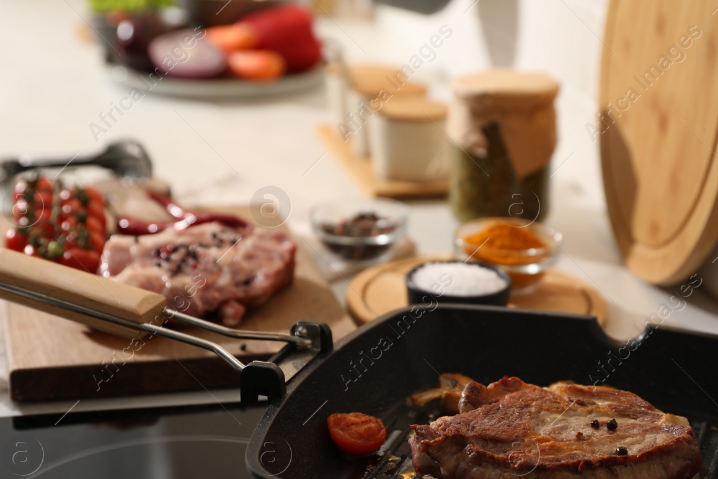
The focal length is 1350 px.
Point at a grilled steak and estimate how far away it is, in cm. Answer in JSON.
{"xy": [558, 445], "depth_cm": 65.8}
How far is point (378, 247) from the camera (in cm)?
94.3
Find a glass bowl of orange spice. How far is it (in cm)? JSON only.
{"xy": [510, 248], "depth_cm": 88.9}
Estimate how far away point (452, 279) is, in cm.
83.2
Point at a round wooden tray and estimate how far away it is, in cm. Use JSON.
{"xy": [394, 295], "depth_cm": 88.2}
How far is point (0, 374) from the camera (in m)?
0.786
